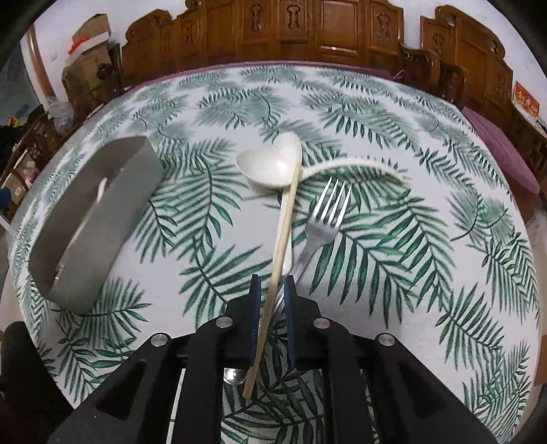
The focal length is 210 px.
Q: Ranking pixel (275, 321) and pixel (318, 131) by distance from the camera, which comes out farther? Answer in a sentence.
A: In terms of distance to the camera, between pixel (275, 321) and pixel (318, 131) the larger belongs to pixel (318, 131).
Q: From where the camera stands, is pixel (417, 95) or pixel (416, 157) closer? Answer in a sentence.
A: Between pixel (417, 95) and pixel (416, 157), the one that comes first in depth is pixel (416, 157).
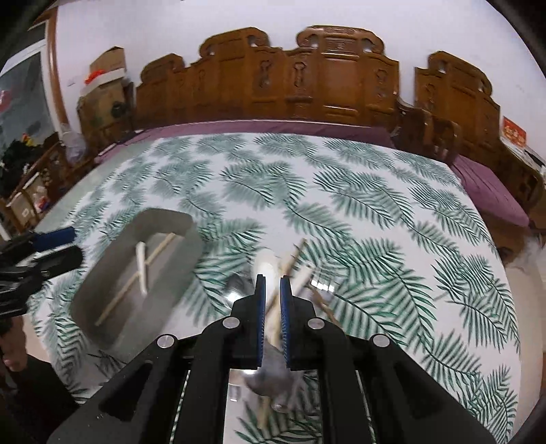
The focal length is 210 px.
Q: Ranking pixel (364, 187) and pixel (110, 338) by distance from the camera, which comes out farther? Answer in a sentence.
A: In terms of distance to the camera, between pixel (364, 187) and pixel (110, 338) the larger belongs to pixel (364, 187).
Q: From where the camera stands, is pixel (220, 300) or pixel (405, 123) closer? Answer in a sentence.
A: Between pixel (220, 300) and pixel (405, 123), the one that comes first in depth is pixel (220, 300).
